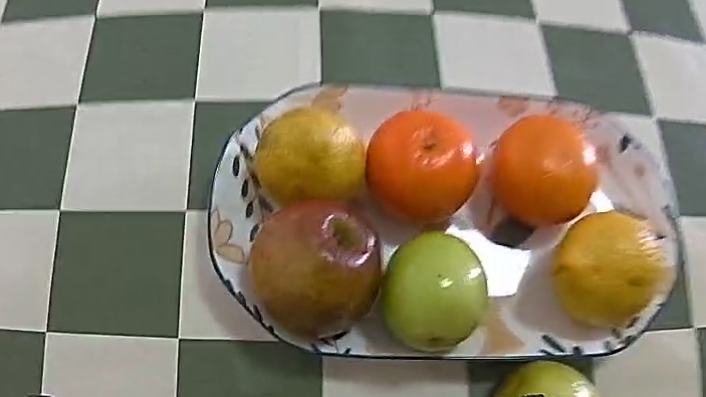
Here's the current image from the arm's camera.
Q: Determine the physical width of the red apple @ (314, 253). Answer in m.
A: 0.064 m.
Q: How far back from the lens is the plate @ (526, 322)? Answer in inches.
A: 12.5 in.
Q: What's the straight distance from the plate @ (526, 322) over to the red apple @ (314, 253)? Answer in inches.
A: 5.2 in.
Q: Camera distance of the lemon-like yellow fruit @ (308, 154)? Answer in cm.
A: 30.1 cm.
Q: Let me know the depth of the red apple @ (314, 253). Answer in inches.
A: 10.9 in.
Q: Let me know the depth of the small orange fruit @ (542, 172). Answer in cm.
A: 30.4 cm.
